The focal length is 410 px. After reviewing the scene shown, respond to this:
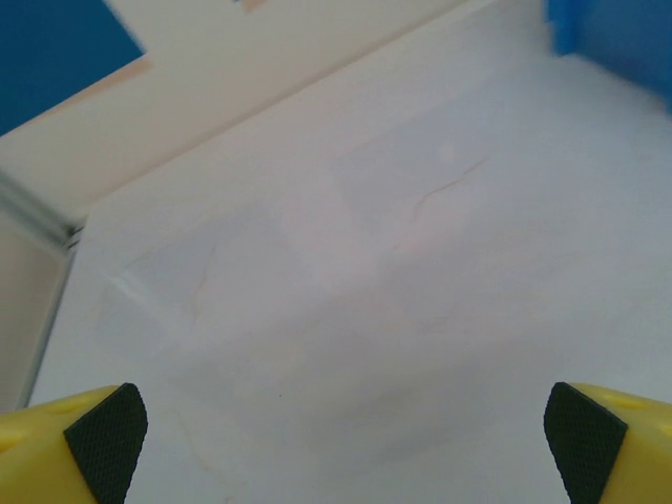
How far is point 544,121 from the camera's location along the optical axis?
0.343m

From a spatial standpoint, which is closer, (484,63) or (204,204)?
(484,63)

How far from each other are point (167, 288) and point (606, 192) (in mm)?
381

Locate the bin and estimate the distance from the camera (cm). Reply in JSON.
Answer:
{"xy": [614, 42], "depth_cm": 32.4}

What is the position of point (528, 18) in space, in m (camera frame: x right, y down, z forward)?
(0.210, -0.255, 0.447)

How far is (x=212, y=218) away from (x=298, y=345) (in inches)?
8.29

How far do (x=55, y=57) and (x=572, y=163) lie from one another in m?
0.552

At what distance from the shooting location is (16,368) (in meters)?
0.475

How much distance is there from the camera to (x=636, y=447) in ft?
0.218

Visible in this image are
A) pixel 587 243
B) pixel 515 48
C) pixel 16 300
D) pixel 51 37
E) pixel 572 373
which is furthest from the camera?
pixel 16 300

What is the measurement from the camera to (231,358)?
1.049ft

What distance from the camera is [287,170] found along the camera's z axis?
45.0 cm

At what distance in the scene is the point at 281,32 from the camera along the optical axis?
1.665 ft

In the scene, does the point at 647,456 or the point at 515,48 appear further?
the point at 515,48

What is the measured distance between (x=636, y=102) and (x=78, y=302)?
0.565 meters

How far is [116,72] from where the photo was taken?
497 millimetres

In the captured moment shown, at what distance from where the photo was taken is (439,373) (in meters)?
0.249

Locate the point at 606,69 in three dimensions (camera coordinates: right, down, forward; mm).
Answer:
(231, -156, 350)
